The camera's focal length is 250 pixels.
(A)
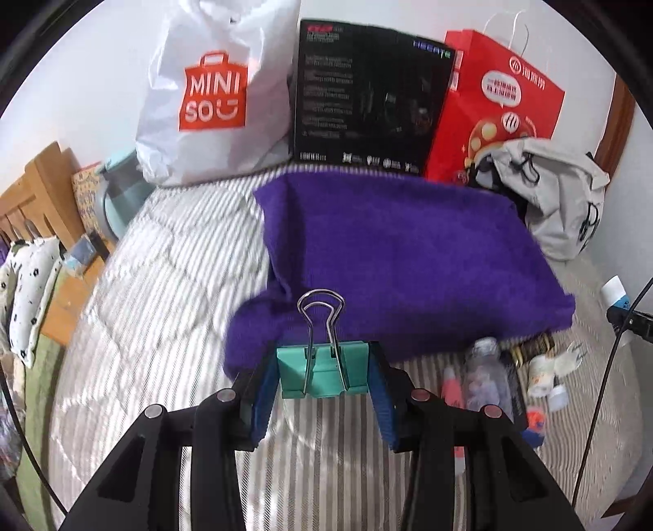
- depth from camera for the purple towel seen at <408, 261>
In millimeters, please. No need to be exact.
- Estimated at 245 mm.
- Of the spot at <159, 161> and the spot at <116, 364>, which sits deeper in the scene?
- The spot at <159, 161>, I'd say.
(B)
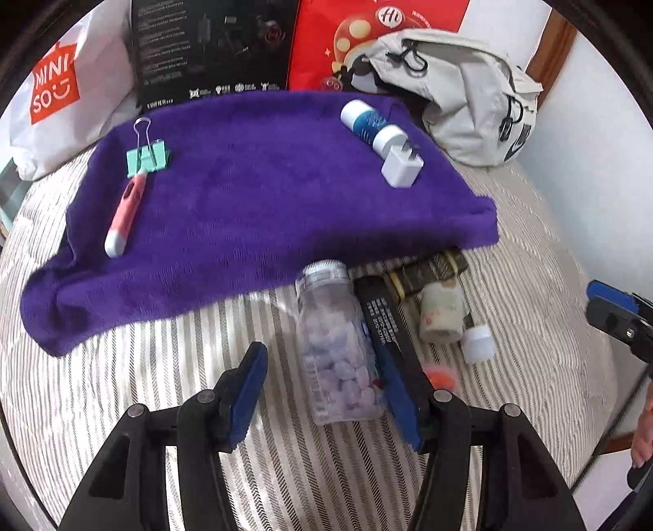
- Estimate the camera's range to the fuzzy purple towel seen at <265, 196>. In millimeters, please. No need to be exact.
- The camera is 180 mm from the fuzzy purple towel seen at <265, 196>.
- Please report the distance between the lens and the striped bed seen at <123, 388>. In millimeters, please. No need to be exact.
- 106 mm from the camera.
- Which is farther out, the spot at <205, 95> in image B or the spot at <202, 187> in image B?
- Farther: the spot at <205, 95> in image B
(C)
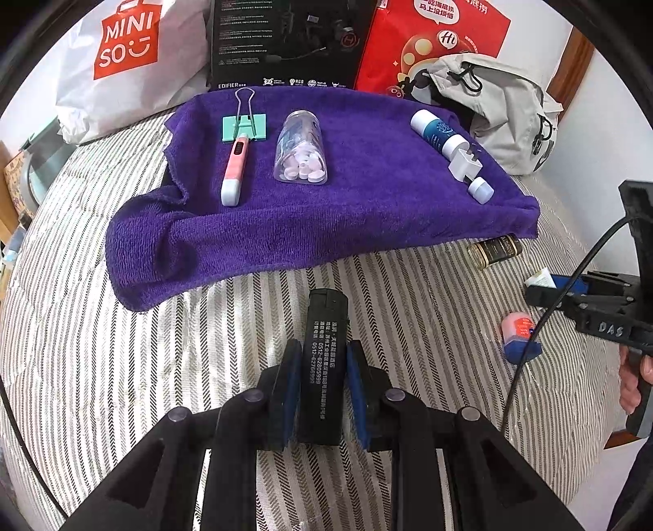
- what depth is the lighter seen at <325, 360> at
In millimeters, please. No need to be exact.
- Maybe 114 mm.
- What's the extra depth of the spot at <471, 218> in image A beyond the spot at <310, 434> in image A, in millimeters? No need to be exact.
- Around 152 mm, I think.
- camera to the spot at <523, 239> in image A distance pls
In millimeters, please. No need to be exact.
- Around 259 mm.
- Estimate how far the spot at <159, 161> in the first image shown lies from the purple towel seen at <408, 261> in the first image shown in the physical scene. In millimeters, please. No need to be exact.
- Straight line: 358 mm.
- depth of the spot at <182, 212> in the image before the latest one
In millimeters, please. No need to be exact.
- The camera is 162 mm from the spot at <182, 212> in the image before the latest one.
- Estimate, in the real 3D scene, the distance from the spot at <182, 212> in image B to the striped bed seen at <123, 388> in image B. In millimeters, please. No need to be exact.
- They're about 130 mm apart.
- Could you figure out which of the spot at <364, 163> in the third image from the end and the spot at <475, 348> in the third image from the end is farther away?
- Farther: the spot at <364, 163> in the third image from the end
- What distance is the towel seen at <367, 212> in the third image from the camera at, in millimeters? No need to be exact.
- Its depth is about 134 mm.
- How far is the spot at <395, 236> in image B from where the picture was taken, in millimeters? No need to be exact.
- I'd say 146 mm.
